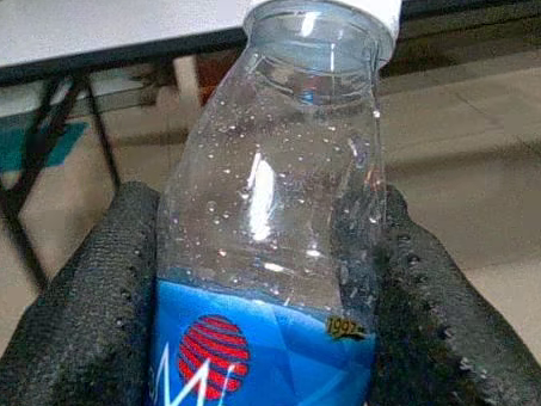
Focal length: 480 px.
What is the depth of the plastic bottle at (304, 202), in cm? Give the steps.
True span ~ 3.6 cm
Edge pixels: (165, 192), (382, 209)
Span in pixels = sqrt((382 - 165)**2 + (209 - 192)**2) = 218 px
Distance from the camera = focal length * true span / span in pixels = 480 * 3.6 / 218 = 7.9 cm
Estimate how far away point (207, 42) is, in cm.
54.9
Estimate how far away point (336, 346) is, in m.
0.067
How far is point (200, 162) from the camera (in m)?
0.080
